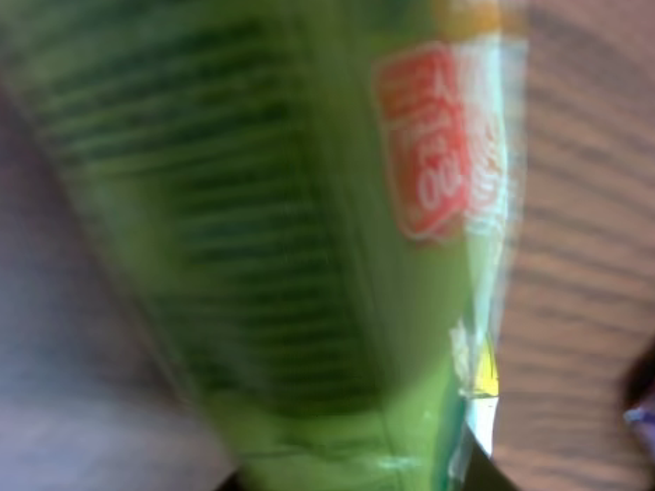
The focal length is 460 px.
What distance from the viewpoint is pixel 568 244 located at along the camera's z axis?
0.127 m

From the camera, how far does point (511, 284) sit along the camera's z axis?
0.124 metres

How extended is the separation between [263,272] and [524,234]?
7.9cm

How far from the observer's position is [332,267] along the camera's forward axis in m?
0.075

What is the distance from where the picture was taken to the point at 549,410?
141mm

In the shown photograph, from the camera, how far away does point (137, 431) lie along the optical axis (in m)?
0.100

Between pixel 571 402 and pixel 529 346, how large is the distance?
0.032 metres

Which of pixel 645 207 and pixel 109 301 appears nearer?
pixel 109 301

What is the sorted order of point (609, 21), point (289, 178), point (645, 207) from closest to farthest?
1. point (289, 178)
2. point (609, 21)
3. point (645, 207)

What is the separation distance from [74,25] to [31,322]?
0.053 metres

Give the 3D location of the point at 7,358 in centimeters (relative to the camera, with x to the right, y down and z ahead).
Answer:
(-5.9, 2.1, 8.9)

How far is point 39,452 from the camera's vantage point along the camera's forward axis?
9.4 centimetres

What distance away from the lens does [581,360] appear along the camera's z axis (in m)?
0.140

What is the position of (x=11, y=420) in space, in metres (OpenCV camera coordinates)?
(-0.060, 0.033, 0.091)

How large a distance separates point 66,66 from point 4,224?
0.097 ft

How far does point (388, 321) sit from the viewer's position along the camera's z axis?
7.6cm

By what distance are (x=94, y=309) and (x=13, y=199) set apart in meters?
0.024

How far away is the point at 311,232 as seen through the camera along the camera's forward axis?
7.4 centimetres

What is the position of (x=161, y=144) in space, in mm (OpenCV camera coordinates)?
(-27, -16, 76)

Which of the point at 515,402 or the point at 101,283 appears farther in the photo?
the point at 515,402

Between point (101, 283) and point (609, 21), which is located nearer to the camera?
point (101, 283)

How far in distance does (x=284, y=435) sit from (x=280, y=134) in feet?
0.155

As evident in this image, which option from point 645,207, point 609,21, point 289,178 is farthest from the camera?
point 645,207
